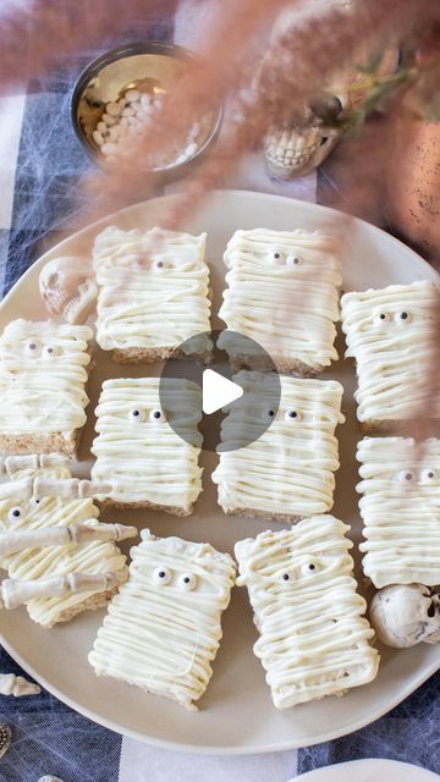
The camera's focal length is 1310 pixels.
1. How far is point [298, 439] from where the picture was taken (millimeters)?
627
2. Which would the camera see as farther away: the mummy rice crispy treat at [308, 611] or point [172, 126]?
mummy rice crispy treat at [308, 611]
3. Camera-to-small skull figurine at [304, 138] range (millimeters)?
658
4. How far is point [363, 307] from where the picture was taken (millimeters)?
639
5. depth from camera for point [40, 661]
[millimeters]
604
